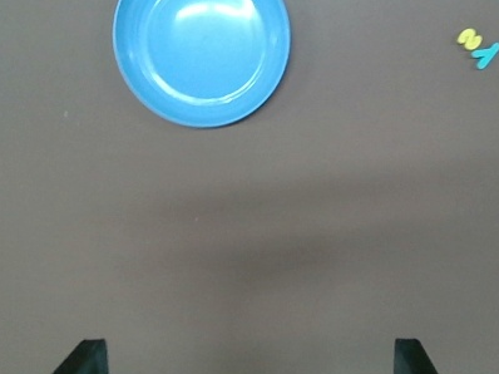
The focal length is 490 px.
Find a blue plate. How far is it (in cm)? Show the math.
Location: (199, 28)
Edge pixels: (113, 36), (288, 36)
Size in the image = 288 − 113 = 175 px
Real size ≈ 19.8 cm
Depth = focal length × real size / size in the image = 490 × 19.8 / 175 = 55.4 cm
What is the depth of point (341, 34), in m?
0.565
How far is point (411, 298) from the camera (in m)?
0.640
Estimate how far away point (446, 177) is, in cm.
60.3
